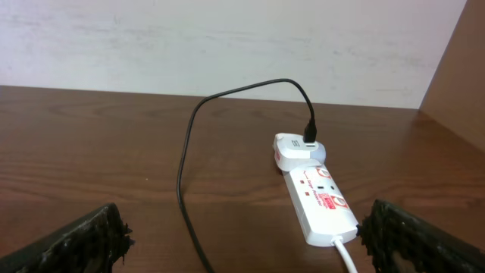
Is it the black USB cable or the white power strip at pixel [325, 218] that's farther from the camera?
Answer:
The black USB cable.
